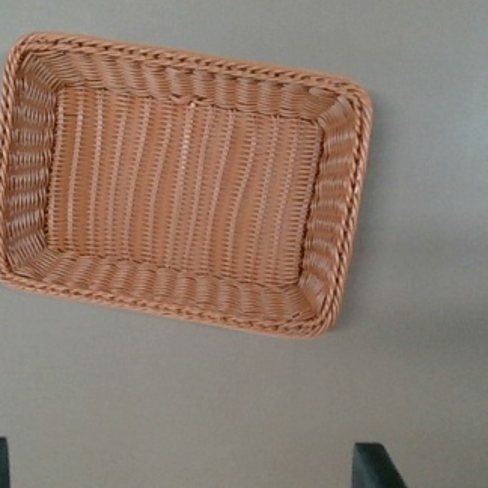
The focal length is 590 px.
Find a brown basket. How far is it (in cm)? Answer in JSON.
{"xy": [172, 183], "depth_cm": 60.8}
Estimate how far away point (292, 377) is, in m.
0.629
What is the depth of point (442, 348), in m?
0.615
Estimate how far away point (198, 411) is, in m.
0.640
